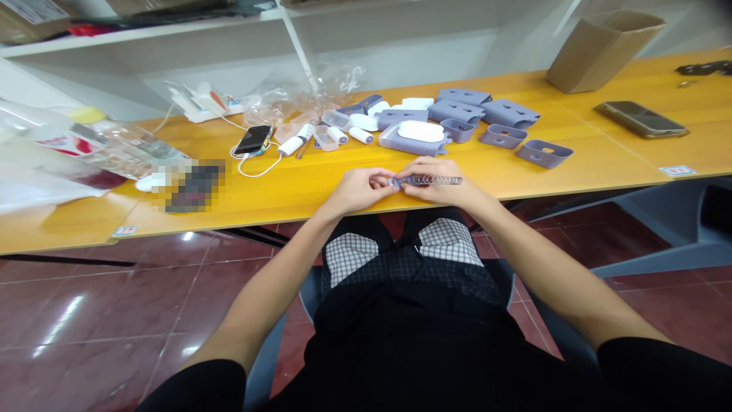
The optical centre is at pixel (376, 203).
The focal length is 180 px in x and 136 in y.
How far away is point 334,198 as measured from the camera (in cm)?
27.5

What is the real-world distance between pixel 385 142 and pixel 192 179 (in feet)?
1.397

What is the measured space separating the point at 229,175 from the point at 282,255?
1.114ft

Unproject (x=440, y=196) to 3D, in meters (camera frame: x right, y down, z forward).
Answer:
(0.098, -0.015, 0.280)

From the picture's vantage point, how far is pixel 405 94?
50.2cm

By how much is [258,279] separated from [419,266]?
289 millimetres

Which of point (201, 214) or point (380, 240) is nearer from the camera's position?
point (201, 214)

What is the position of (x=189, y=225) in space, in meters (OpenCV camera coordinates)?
(-0.377, 0.057, 0.368)

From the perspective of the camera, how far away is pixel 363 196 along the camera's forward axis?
0.279 metres

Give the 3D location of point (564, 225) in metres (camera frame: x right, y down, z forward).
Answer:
(1.125, 0.170, 1.094)

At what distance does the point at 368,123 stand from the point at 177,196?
46.9 cm

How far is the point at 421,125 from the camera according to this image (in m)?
0.364

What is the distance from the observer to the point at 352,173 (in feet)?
0.931

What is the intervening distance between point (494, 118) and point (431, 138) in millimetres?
194

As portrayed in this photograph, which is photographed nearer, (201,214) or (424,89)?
(201,214)

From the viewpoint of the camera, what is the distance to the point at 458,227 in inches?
18.70

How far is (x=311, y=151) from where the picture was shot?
43.8 centimetres

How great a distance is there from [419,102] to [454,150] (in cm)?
22.6

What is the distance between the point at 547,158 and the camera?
13.31 inches

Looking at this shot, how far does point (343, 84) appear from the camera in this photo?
0.529 meters
